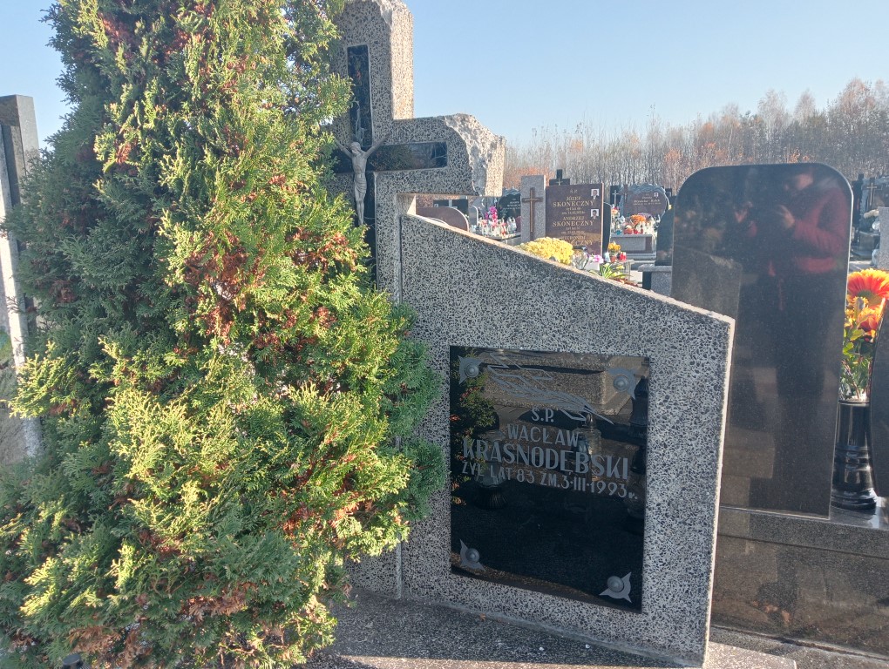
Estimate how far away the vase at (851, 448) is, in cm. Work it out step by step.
Endpoints: (858, 400), (853, 510)
True span ≈ 32.6 cm
Span in pixels = √((858 − 853)² + (510 − 400)²) = 110 px
Focal length ≈ 720 px
Distance = focal length × true span / span in pixels = 720 × 32.6 / 110 = 213.4 cm
